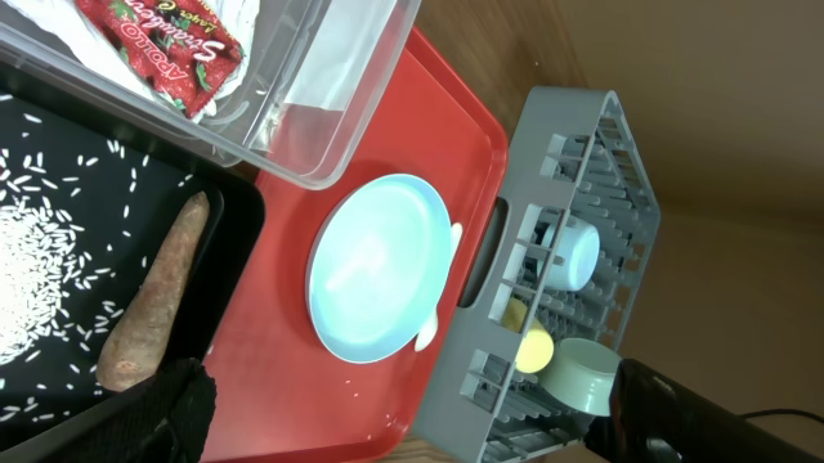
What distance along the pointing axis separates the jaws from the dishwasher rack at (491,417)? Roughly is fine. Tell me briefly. 26 cm.
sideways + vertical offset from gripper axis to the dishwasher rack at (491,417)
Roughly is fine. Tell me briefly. It's 9 cm to the right and 32 cm down.
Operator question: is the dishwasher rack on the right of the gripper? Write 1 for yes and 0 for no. 1
